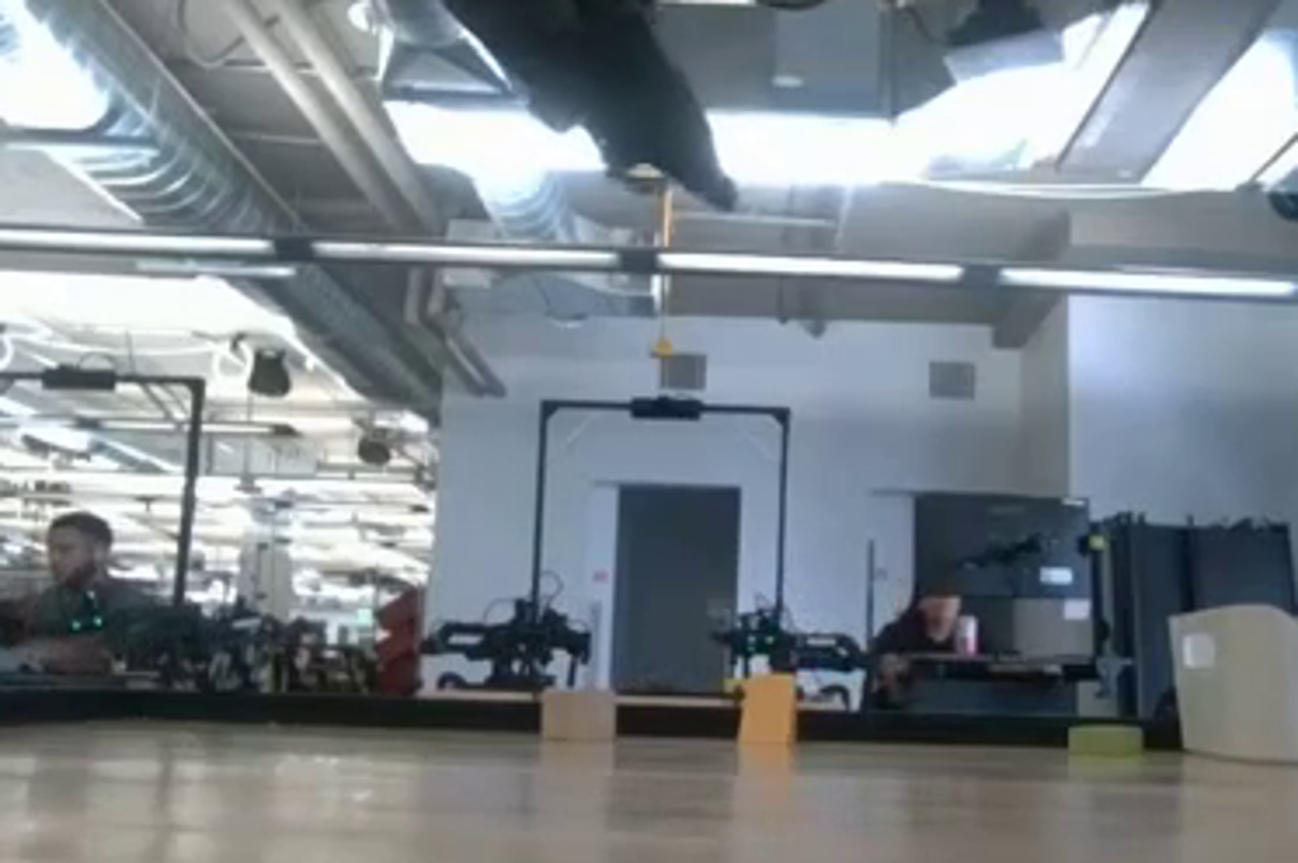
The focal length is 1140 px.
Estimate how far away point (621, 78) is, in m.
0.497
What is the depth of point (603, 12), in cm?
47.5
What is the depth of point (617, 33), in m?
0.475
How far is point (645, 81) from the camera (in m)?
0.495
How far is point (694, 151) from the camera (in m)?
0.500
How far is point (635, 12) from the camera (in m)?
0.474
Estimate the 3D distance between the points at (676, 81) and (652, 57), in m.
0.060
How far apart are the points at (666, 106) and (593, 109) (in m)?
0.032
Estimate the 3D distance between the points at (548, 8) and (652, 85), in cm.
6.5
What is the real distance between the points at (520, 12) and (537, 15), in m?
0.007
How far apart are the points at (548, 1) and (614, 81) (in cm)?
6.4
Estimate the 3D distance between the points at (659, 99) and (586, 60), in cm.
3.5
